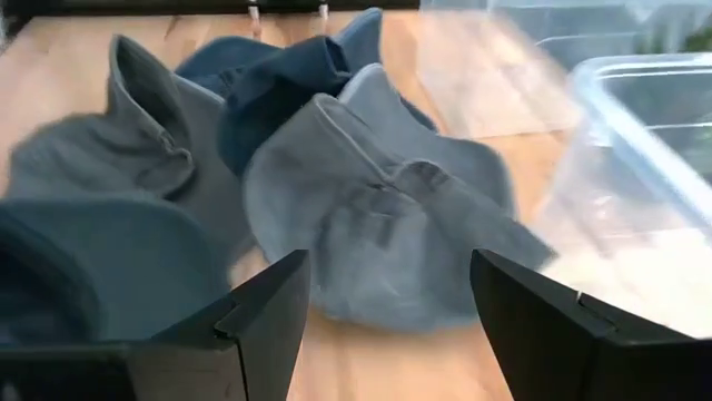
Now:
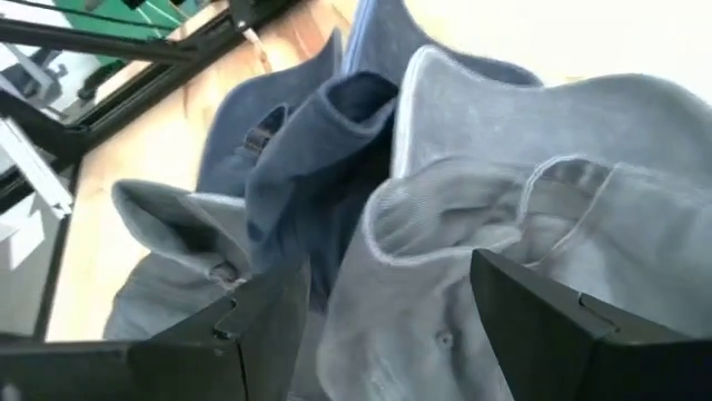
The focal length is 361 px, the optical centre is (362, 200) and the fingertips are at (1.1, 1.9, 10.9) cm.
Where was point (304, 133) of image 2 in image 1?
[303, 55]
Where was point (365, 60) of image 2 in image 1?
[346, 45]
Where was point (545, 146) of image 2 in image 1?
[421, 158]
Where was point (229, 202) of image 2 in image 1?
[204, 91]
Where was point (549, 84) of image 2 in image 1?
[441, 133]
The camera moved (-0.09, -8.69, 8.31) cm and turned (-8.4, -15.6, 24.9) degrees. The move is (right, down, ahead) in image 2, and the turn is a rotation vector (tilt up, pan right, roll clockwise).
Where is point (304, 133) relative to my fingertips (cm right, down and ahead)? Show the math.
Match in image 1: (303, 55)
Lens distortion: small
Corrected for the turn = (303, 55) rotated by (8.4, 15.6, -24.9) degrees = (329, 16)
Shift in y = 16 − 133 = -117 px
Pixels from centre = 16 − 200 = -184 px
Depth = (focal length × move down − pixels from centre × move ahead) / shift = (361 × (-8.69) − (-184) × 8.31) / (-117) = (-3137.09 − (-1529.04)) / (-117) = -1608.05 / (-117) = 13.7 cm
Right of the camera = (x − centre x) × depth / focal length = (304 − 362) × 13.7 / 361 = -2.2 cm
Down from the camera = (y − centre y) × depth / focal length = (133 − 200) × 13.7 / 361 = -2.5 cm
Offset = (right, down, depth) − fingertips = (-2.2, -2.5, 13.7) − (1.1, 1.9, 10.9) = (-3.3, -4.4, 2.8) cm
Is that point where the fingertips would close? no
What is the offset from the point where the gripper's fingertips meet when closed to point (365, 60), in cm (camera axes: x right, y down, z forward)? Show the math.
Match in image 1: (346, 45)
Lens distortion: small
Corrected for the turn = (346, 45) rotated by (8.4, 15.6, -24.9) degrees = (363, -19)
Shift in y = -19 − 60 = -79 px
Pixels from centre = -19 − 200 = -219 px
Depth = (focal length × move down − pixels from centre × move ahead) / shift = (361 × (-8.69) − (-219) × 8.31) / (-79) = (-3137.09 − (-1819.89)) / (-79) = -1317.2 / (-79) = 16.7 cm
Right of the camera = (x − centre x) × depth / focal length = (365 − 362) × 16.7 / 361 = 0.1 cm
Down from the camera = (y − centre y) × depth / focal length = (60 − 200) × 16.7 / 361 = -6.5 cm
Offset = (right, down, depth) − fingertips = (0.1, -6.5, 16.7) − (1.1, 1.9, 10.9) = (-1.0, -8.4, 5.8) cm
Is that point where the fingertips would close? no
